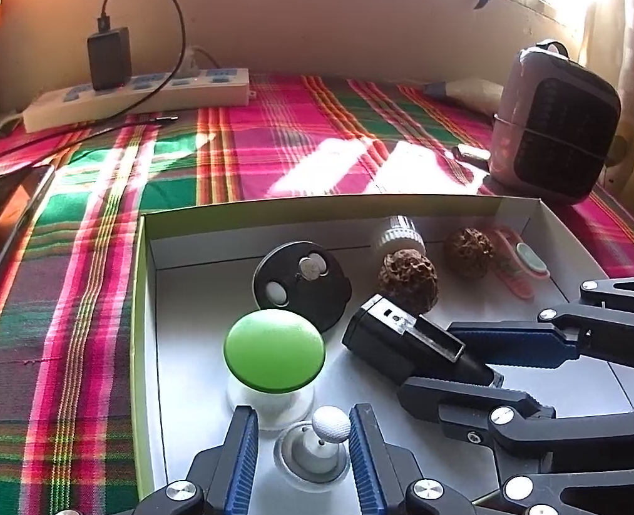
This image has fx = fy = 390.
[request] Identify the one closer to the camera: the spot at pixel (288, 482) or the spot at pixel (196, 18).
[reply] The spot at pixel (288, 482)
[request] Who's farther from the camera here, the spot at pixel (196, 187) or the spot at pixel (446, 119)?
[reply] The spot at pixel (446, 119)
[request] Work out whether the spot at pixel (342, 315) or the small white ball at (332, 423) is the more distant one.
[reply] The spot at pixel (342, 315)
